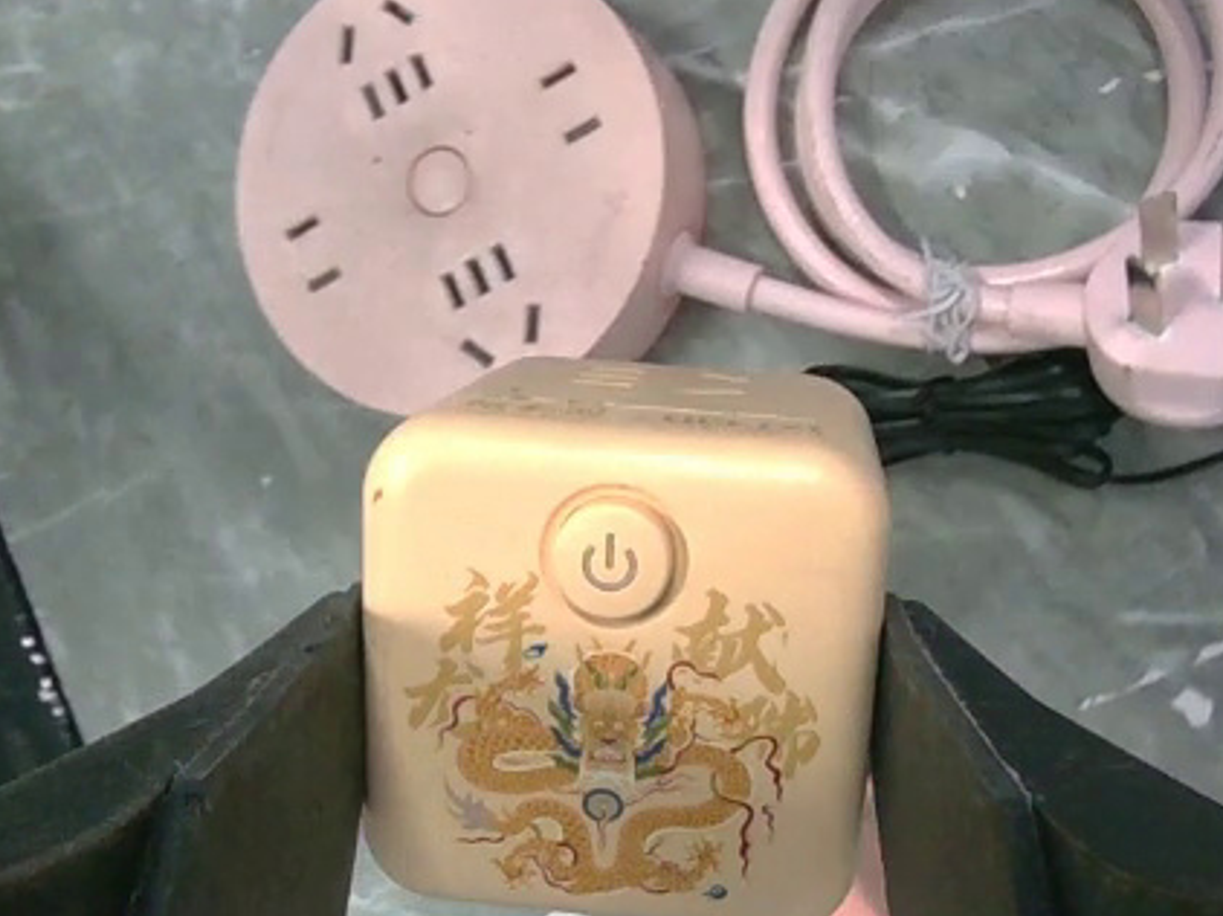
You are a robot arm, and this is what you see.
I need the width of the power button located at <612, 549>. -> ~0.013 m.
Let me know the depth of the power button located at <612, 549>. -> ~0.130 m.
